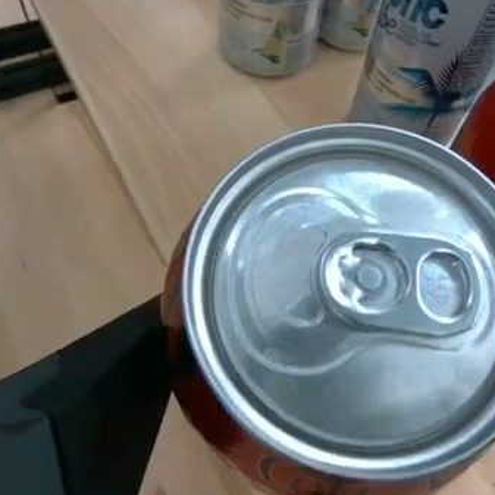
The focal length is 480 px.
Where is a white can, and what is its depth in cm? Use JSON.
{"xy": [271, 2], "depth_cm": 23.0}
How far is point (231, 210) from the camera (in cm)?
7.3
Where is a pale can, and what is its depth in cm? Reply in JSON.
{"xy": [354, 9], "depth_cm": 26.7}
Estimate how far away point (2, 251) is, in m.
0.352
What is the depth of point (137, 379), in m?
0.081
